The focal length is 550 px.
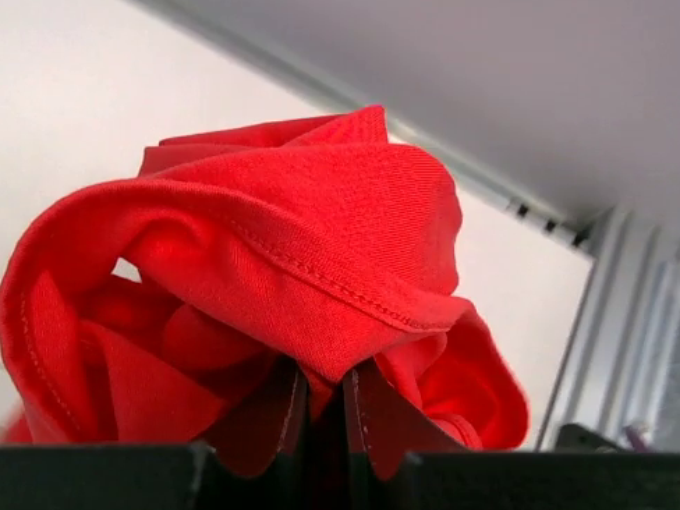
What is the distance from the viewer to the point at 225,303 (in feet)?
0.35

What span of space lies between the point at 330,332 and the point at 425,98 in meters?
0.43

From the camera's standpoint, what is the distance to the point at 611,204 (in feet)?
1.69

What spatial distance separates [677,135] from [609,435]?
24.1 centimetres

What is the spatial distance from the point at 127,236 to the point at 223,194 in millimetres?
26

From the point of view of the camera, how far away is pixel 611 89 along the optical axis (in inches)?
16.33

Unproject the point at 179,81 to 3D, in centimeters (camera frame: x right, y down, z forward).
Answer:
(-13.3, -14.3, 45.6)

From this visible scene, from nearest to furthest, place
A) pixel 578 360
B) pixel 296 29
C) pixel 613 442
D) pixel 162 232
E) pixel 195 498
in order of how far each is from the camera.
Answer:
pixel 195 498
pixel 162 232
pixel 613 442
pixel 578 360
pixel 296 29

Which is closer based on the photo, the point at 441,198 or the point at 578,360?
the point at 441,198

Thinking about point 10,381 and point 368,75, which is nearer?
point 10,381

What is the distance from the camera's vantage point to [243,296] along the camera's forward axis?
4.19 inches

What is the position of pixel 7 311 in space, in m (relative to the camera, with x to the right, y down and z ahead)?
(-0.075, 0.013, 0.121)

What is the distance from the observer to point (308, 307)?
0.348 ft

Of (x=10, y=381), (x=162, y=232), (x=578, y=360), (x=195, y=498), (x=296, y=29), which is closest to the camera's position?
(x=195, y=498)

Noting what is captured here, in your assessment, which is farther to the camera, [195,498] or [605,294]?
[605,294]

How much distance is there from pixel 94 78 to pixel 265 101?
0.14 metres

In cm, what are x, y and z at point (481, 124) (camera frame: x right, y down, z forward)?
(12.8, -11.8, 50.2)

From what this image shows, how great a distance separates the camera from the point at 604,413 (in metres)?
0.44

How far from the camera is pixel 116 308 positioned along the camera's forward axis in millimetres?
134

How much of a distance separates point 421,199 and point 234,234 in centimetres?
4.1

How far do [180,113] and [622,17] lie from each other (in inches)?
12.91

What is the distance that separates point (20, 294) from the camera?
0.399 feet

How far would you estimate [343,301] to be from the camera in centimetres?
10.8
